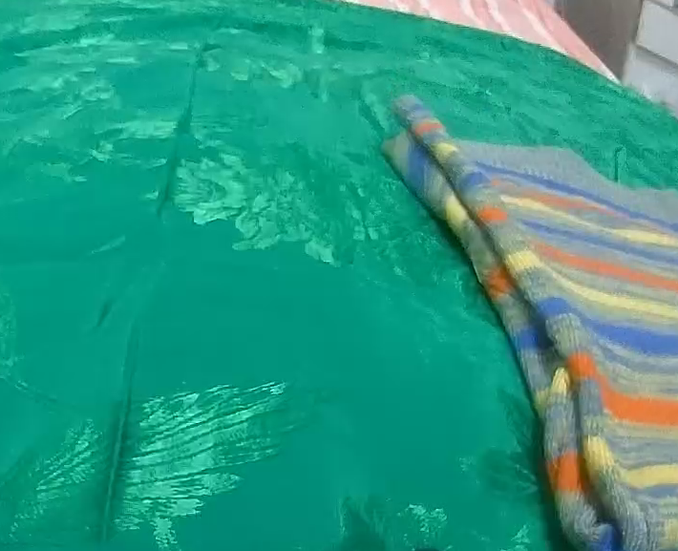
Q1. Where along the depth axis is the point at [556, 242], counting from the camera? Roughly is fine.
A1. 23 centimetres

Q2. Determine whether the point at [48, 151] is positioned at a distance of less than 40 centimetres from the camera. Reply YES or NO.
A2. YES

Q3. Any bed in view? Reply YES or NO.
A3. YES

